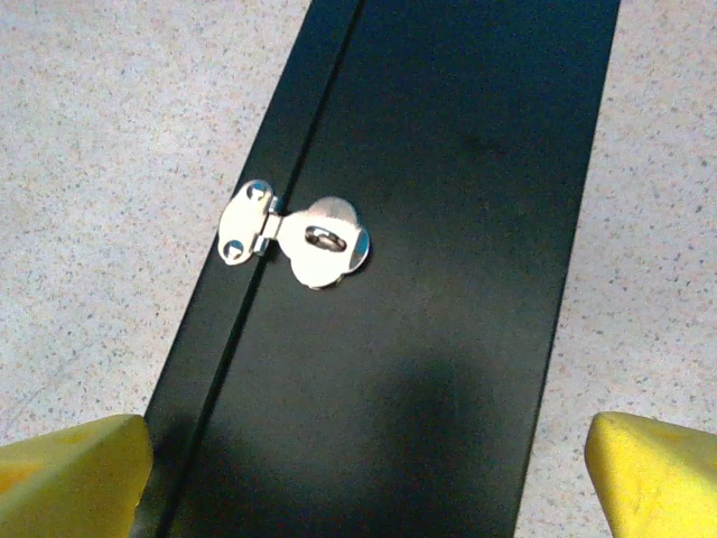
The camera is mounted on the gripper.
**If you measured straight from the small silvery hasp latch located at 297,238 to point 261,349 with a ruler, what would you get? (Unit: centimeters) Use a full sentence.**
The distance separating the small silvery hasp latch located at 297,238 and point 261,349 is roughly 2.8 cm.

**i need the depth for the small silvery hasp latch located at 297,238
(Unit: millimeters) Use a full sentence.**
From the viewpoint of this photo, the small silvery hasp latch located at 297,238 is 107 mm away.

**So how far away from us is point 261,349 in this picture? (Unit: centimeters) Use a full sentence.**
The range from the camera to point 261,349 is 10.3 cm.

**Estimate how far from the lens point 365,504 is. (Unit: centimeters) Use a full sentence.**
The estimated depth of point 365,504 from the camera is 9.1 cm.

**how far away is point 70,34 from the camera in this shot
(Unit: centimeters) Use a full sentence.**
In camera coordinates, point 70,34 has a depth of 40.4 cm.

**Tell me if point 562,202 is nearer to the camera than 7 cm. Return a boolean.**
False

